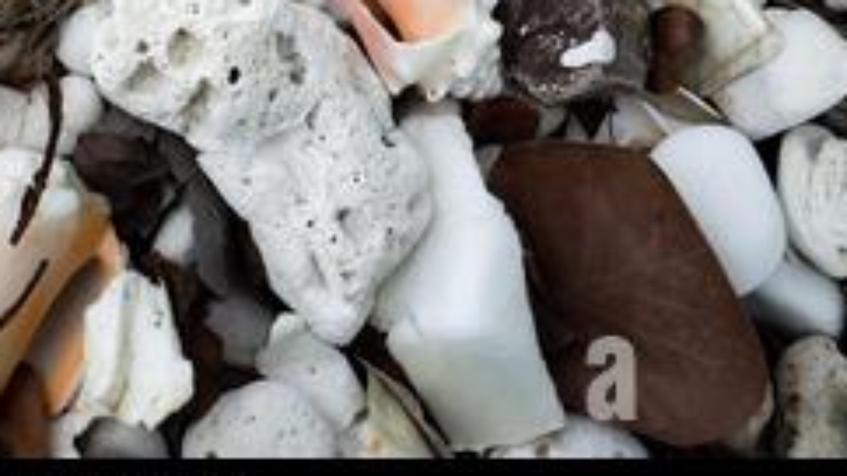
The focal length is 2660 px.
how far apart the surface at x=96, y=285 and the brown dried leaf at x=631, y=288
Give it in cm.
9.6 centimetres.
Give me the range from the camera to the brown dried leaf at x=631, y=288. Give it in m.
0.478 metres.
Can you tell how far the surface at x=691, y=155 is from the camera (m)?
0.492 metres.
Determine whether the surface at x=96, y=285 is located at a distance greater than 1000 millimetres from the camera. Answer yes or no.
No.
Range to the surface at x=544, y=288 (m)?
0.483 metres.
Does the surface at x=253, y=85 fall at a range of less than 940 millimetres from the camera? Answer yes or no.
Yes.
